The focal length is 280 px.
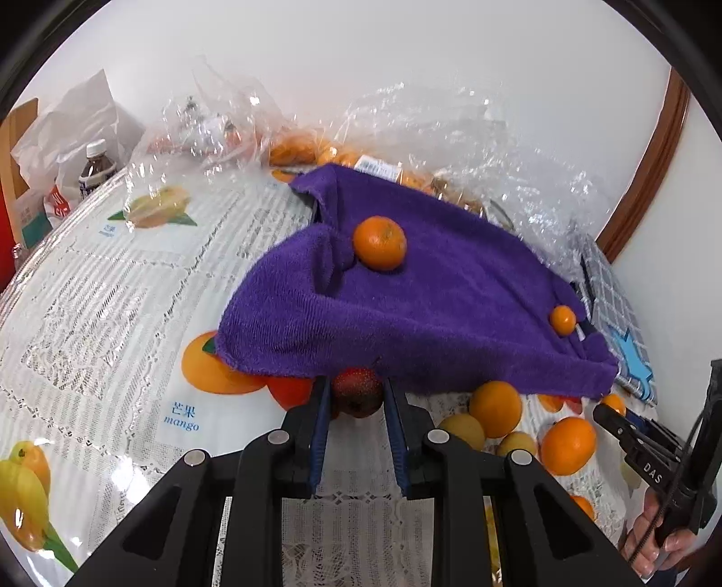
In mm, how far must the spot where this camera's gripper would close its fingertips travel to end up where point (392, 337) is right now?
29

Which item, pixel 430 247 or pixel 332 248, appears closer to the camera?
pixel 332 248

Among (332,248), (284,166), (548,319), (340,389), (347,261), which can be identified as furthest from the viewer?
(284,166)

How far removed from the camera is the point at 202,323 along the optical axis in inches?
5.31

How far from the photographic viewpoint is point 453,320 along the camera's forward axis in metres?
0.202

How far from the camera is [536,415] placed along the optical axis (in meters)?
0.172

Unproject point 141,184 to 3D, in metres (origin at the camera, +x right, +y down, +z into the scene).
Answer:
(-0.181, -0.108, 0.163)

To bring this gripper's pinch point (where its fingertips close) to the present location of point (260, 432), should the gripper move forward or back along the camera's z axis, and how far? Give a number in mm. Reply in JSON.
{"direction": "back", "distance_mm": 21}

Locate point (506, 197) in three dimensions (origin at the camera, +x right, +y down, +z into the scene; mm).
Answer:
(216, -167, 334)

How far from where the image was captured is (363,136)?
32.6 cm

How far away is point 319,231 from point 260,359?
0.271 feet

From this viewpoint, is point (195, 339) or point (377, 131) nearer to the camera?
point (195, 339)

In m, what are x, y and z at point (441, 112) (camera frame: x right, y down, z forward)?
(0.127, -0.299, 0.321)

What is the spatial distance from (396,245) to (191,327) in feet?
0.477

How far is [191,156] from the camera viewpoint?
0.659 feet

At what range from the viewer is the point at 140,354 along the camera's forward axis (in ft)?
0.358

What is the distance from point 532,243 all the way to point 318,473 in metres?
0.379

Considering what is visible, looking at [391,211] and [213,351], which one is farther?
[391,211]

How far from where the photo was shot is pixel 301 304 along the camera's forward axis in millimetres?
124

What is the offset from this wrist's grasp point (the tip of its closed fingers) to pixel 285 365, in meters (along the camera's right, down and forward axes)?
(-0.035, -0.009, 0.003)

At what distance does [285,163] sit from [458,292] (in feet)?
0.865

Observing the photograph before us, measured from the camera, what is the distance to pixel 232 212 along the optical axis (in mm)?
211

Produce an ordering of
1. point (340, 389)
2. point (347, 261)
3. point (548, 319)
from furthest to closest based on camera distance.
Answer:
point (548, 319) > point (347, 261) > point (340, 389)

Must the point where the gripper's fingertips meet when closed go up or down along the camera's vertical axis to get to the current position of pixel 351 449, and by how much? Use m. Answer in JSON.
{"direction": "down", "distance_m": 0.029}

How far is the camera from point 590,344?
0.238 metres

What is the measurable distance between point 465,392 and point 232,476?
0.479 feet

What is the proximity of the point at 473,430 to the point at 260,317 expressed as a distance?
0.120 m
